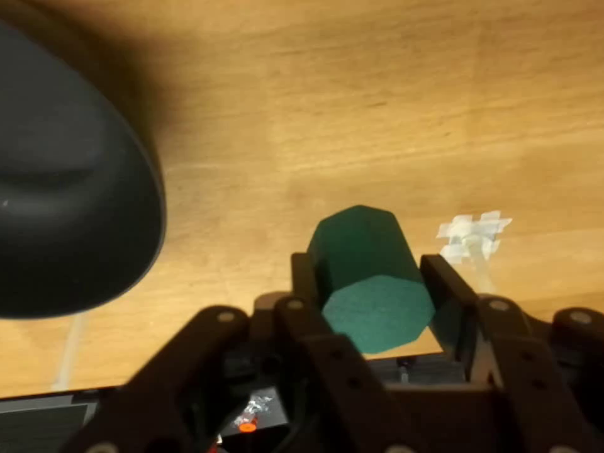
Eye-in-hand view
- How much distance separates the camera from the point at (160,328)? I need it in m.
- 0.376 metres
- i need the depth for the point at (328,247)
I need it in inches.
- 6.2 inches
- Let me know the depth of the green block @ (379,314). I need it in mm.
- 146 millimetres
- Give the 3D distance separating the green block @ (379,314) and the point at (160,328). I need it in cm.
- 27.6 centimetres
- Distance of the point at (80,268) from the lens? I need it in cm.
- 26.1 centimetres
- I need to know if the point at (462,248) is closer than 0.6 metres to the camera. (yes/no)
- yes
